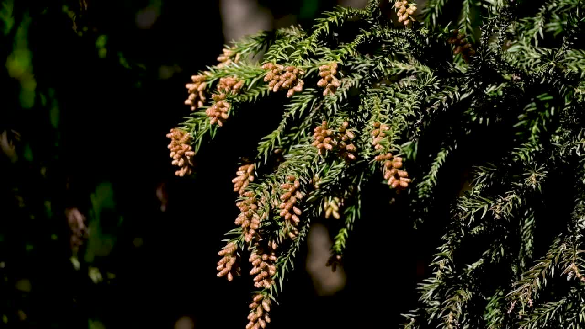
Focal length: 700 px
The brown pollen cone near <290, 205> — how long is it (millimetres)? 34 mm
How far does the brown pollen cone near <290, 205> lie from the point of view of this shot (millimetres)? 375 mm
